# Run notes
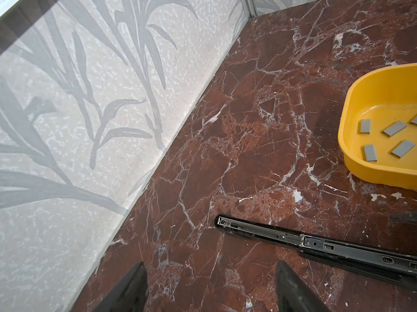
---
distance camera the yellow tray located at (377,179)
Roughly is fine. 0.25 meters
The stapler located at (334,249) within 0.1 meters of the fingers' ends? no
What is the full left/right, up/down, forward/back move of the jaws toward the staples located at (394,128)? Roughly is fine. 0.29 meters to the right, 0.01 meters up and 0.21 meters forward
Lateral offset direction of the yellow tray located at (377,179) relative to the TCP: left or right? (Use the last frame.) right
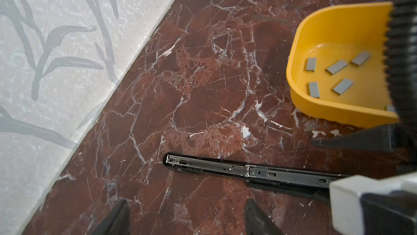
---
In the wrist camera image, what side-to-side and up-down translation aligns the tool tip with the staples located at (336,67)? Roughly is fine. 0.25 meters to the right and 0.01 meters up
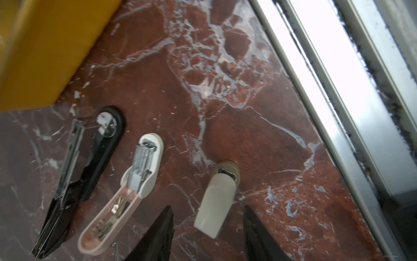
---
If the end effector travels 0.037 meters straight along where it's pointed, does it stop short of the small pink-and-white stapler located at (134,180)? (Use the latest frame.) yes
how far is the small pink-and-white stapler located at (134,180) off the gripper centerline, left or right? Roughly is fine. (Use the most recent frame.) 0.08 meters to the left
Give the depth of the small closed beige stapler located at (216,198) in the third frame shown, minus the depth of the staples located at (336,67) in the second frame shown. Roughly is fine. -0.17 meters
